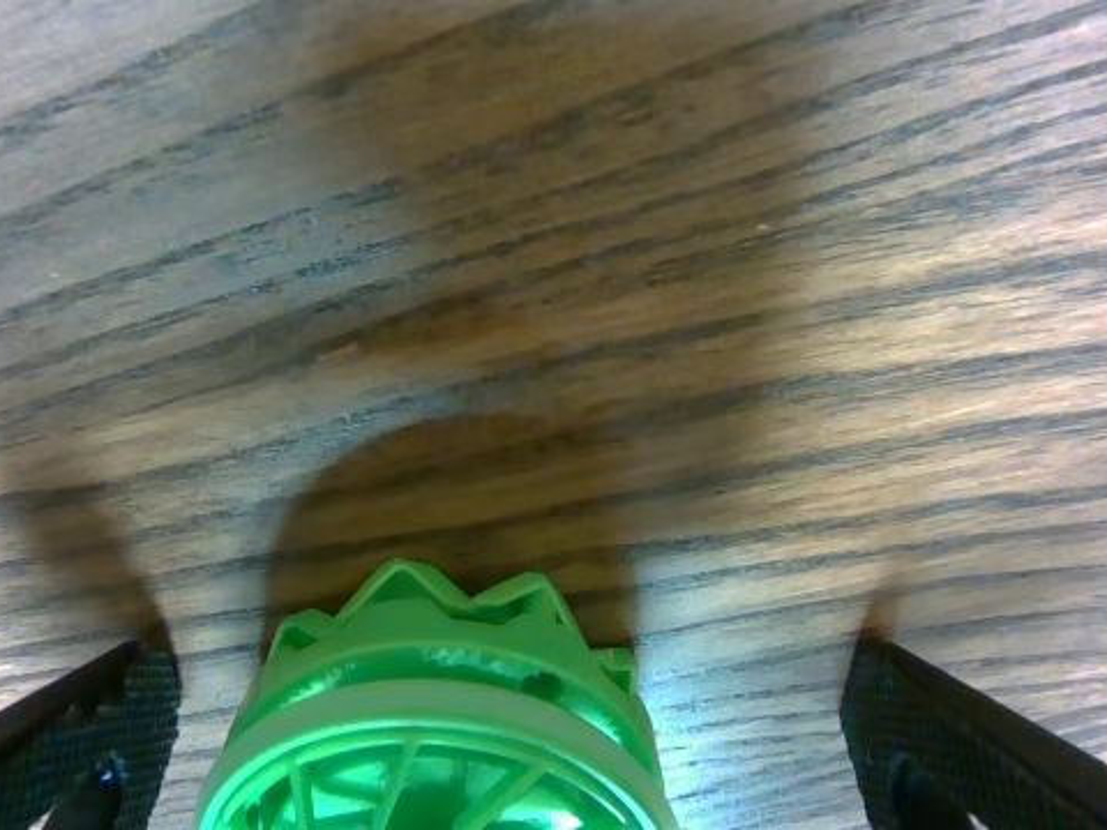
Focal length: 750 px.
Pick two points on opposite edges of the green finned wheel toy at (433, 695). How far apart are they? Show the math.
Actual size: about 4.1 cm
Endpoints: (250, 695), (635, 695)
Size in pixels = 635 - 250 = 385 px
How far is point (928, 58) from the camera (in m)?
0.066
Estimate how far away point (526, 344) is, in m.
0.078
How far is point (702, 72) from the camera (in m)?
0.067
